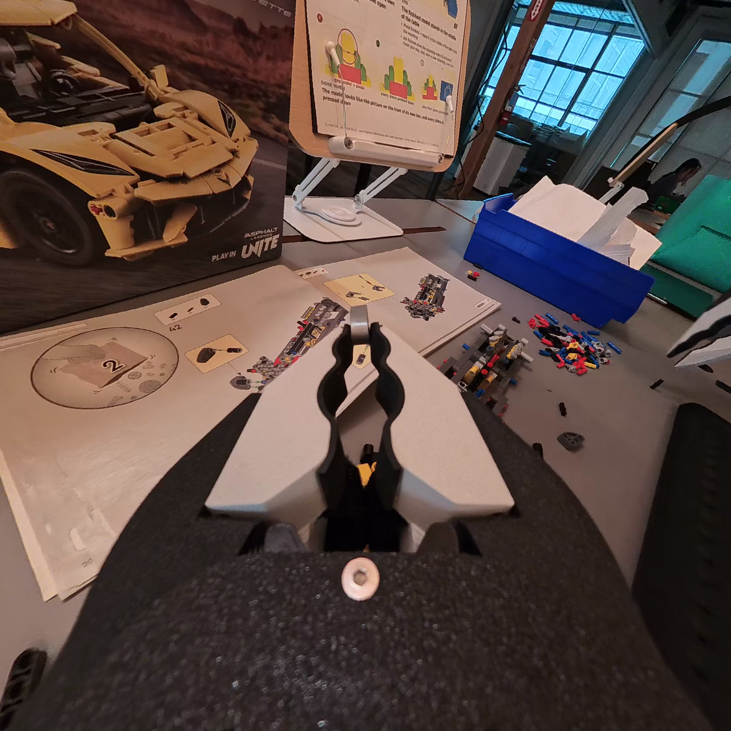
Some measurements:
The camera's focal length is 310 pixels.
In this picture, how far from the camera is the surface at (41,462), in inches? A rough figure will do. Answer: 7 inches
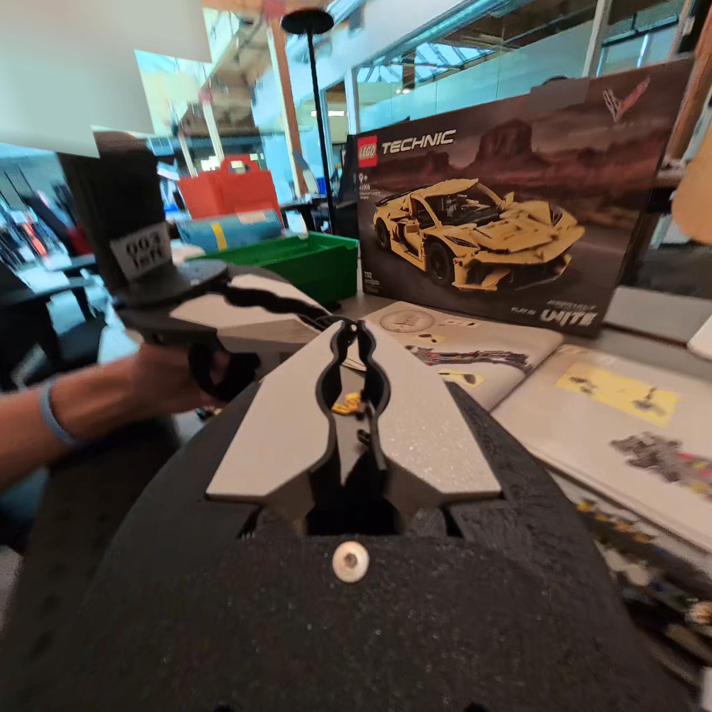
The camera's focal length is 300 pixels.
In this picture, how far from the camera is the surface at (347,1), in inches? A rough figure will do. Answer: 140 inches
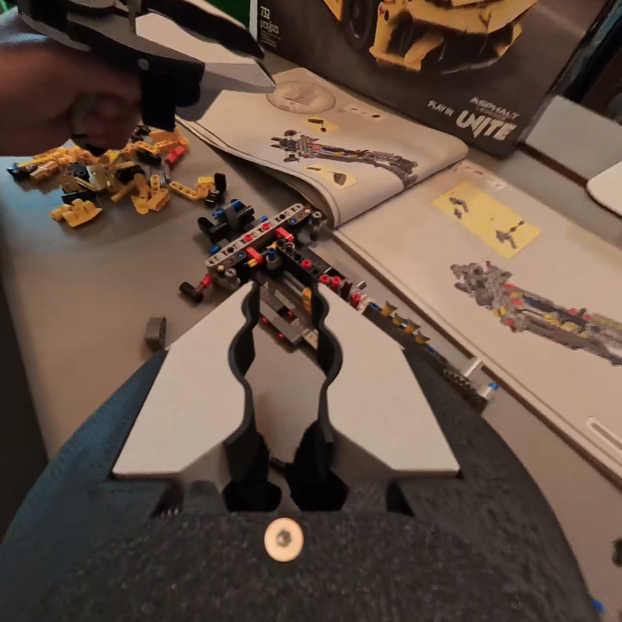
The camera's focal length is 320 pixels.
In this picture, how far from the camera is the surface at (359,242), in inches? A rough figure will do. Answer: 10 inches
